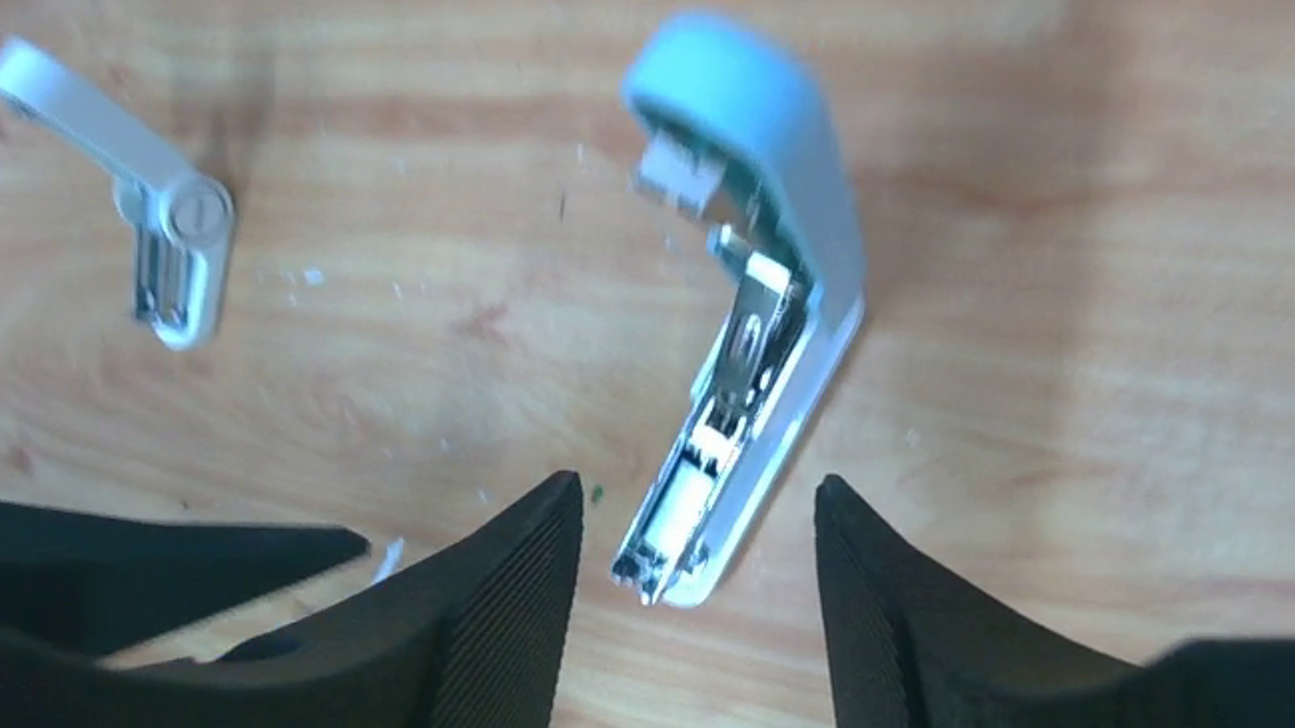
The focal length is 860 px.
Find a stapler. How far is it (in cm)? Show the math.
Pixel: (170, 202)
Edges: (56, 60), (218, 312)
Size in pixels = sqrt((218 - 56)^2 + (312 - 60)^2) = 300 px
Real size ≈ 9.6 cm
Depth = focal length * real size / size in pixels = 860 * 9.6 / 300 = 27.5 cm
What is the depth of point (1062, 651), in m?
0.076
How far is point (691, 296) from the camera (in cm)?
24.6
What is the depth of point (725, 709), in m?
0.253
